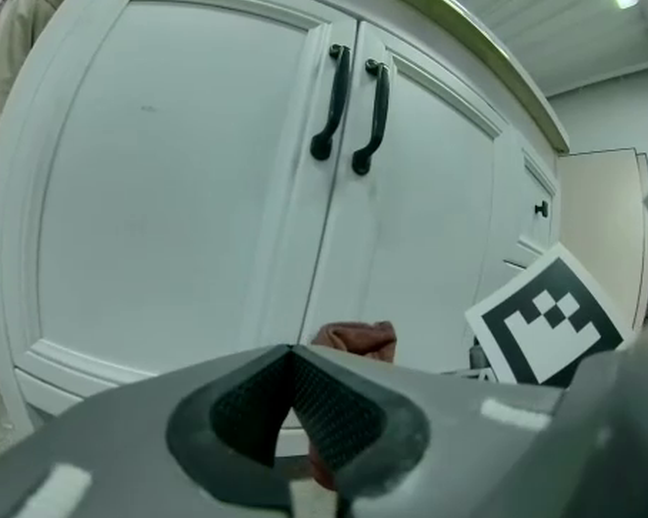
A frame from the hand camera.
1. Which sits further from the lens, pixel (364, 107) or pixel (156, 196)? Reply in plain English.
Given pixel (156, 196) and pixel (364, 107), the farther one from the lens is pixel (364, 107).
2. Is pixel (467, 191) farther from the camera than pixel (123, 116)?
yes
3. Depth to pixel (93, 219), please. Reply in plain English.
In this image, the depth of pixel (93, 219) is roughly 10.3 cm.
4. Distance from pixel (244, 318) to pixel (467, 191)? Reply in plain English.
The real-world distance between pixel (467, 191) and pixel (244, 318) is approximately 28.3 cm.
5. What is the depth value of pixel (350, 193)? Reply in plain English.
Looking through the camera, pixel (350, 193) is about 17.7 cm away.
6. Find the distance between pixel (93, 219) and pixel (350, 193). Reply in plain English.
distance from pixel (93, 219) to pixel (350, 193) is roughly 20.8 cm
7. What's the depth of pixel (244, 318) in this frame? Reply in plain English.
The distance between the camera and pixel (244, 318) comes out to 15.9 cm.
